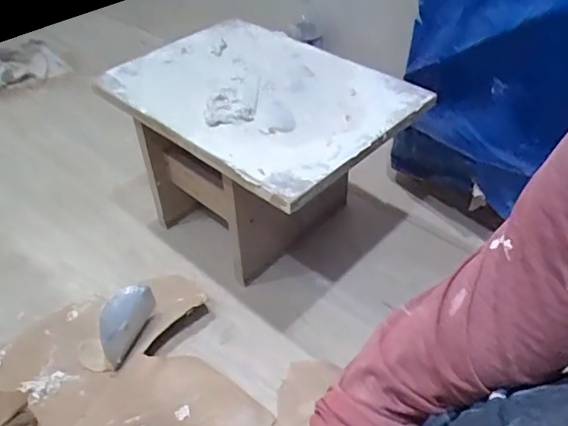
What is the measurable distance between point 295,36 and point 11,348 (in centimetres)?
63.6

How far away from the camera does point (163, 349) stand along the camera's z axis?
0.722 metres

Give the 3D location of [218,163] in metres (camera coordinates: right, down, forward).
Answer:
(-0.078, -0.059, 0.621)

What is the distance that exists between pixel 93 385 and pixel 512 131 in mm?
645

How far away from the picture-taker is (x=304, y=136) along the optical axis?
656 millimetres

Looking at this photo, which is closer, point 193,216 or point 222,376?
point 222,376

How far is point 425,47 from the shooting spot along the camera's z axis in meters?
0.729

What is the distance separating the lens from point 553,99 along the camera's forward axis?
0.652m

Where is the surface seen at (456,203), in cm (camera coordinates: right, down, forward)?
(29.1, -1.6, 87.9)

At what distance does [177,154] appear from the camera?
78.3cm

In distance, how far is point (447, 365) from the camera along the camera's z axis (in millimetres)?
309

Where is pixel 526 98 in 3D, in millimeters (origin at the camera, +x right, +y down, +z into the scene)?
(313, -148, 673)

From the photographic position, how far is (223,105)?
658 mm

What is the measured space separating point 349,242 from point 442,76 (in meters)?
0.316

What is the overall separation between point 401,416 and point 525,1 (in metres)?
0.503

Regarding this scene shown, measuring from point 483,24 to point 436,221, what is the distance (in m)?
0.337

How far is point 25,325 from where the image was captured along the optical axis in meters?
0.772

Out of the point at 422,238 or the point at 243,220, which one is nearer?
the point at 243,220

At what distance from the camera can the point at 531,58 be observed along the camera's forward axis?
640 millimetres

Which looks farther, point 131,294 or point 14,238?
point 14,238

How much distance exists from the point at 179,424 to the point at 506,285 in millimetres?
470
